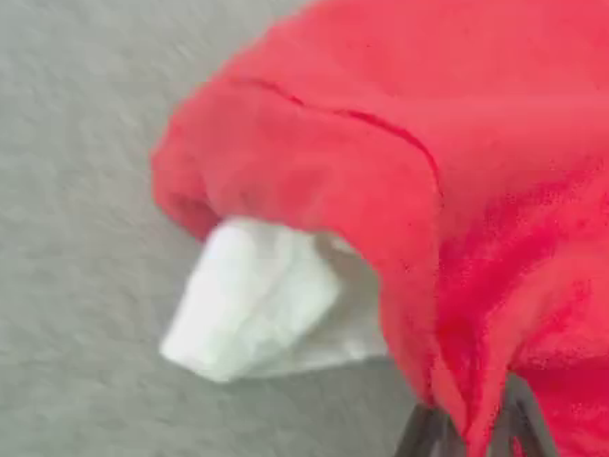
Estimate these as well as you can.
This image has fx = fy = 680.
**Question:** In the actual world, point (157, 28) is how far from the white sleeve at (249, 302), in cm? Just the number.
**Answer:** 10.3

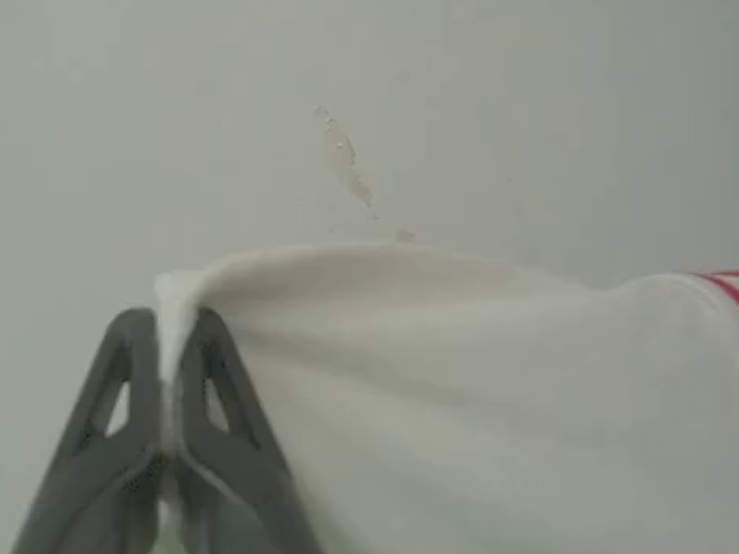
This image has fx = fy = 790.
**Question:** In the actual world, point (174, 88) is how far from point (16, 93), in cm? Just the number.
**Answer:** 12.5

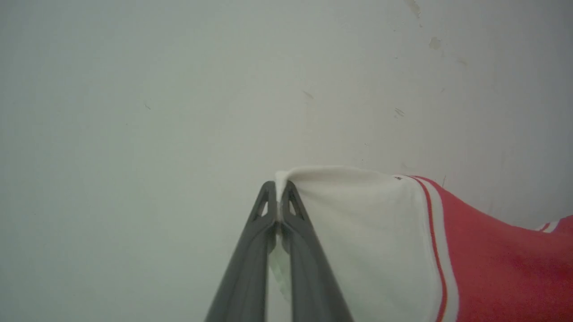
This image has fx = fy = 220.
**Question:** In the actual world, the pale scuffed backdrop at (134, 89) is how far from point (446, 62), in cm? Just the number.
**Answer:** 38.8

